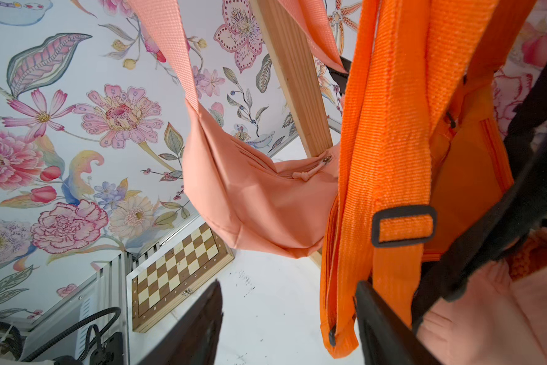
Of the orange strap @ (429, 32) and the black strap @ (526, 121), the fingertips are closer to the orange strap.
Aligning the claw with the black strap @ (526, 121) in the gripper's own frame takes 24.8 cm right and 3.9 cm up.
